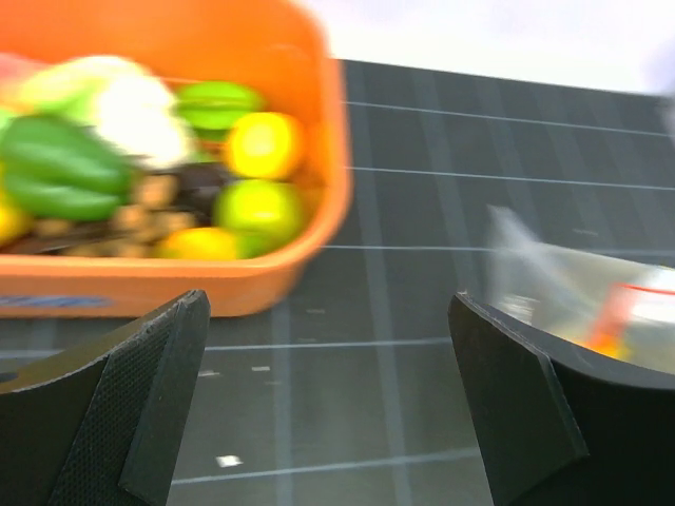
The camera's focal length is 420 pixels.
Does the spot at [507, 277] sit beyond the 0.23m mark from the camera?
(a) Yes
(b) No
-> a
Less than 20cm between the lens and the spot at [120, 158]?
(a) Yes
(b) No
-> b
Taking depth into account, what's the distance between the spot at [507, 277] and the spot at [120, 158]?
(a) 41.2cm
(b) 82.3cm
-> a
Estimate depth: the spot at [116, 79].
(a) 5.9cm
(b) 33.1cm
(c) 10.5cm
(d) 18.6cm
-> b
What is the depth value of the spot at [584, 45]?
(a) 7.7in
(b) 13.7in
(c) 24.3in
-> c
